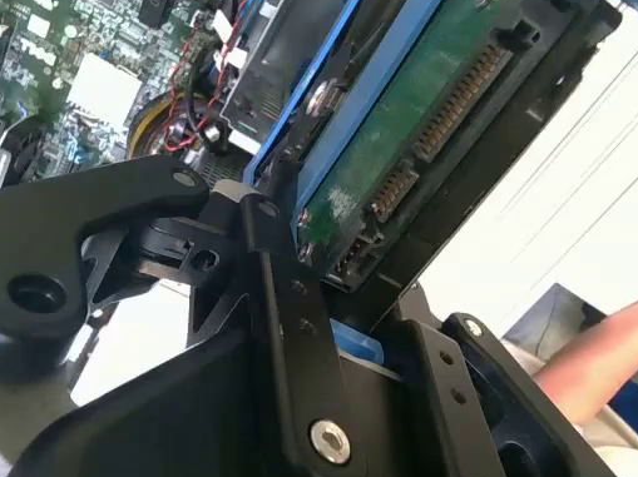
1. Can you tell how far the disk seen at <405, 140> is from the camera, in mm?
105
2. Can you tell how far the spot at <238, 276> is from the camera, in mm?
100
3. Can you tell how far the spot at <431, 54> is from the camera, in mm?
109
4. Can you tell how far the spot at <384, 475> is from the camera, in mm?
77
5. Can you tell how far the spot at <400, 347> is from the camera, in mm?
107
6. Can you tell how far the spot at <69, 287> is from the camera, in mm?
69
